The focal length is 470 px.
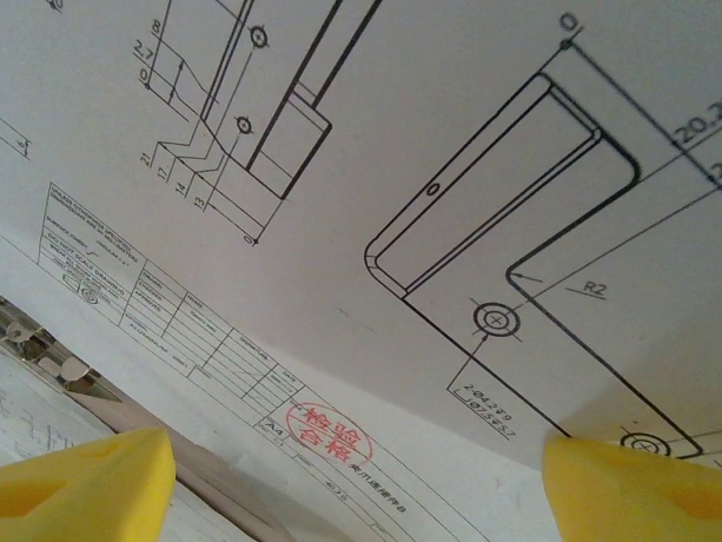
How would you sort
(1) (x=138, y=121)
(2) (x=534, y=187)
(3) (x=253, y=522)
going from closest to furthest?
(2) (x=534, y=187) → (1) (x=138, y=121) → (3) (x=253, y=522)

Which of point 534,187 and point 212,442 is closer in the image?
point 534,187

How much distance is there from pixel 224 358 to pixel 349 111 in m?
0.079

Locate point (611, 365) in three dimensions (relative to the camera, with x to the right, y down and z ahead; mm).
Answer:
(39, 15, 72)

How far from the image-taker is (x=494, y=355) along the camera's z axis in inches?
3.18

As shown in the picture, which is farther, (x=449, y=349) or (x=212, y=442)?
(x=212, y=442)

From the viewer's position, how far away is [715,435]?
2.79 inches

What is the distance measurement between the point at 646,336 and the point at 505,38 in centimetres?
4.6

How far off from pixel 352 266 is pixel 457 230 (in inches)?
0.85

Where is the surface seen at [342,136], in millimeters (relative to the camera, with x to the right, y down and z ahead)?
(-3, -20, 69)

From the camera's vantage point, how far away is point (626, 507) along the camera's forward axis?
6.8cm

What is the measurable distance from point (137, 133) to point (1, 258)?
3.65 inches

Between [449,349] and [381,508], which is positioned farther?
[381,508]

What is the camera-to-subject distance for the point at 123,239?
10.9 cm

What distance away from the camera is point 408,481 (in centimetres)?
11.7

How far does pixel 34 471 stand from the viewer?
72 millimetres

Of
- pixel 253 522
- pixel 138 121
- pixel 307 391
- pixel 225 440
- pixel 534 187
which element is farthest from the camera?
pixel 253 522

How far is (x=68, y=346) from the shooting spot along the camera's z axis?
0.160m

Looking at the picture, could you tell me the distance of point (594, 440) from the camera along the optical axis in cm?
8.4

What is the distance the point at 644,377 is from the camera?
0.231 feet

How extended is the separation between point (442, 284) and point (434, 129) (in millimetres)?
26

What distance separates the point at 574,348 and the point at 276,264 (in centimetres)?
5.5

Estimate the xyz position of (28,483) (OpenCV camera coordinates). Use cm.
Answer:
(-5.1, 3.3, 7.1)
